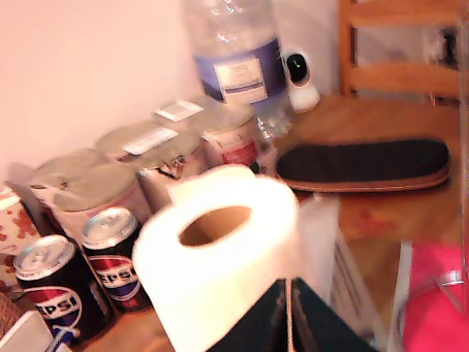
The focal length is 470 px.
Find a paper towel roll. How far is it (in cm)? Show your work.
Location: (201, 283)
Edge pixels: (151, 299), (296, 223)
Span in pixels = sqrt((296 - 151)**2 + (299 - 223)**2) = 164 px
Real span ~ 9.2 cm
Depth = focal length * real span / span in pixels = 470 * 9.2 / 164 = 26.4 cm
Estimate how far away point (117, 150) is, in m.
0.67
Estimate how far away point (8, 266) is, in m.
0.60
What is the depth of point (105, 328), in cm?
53.5
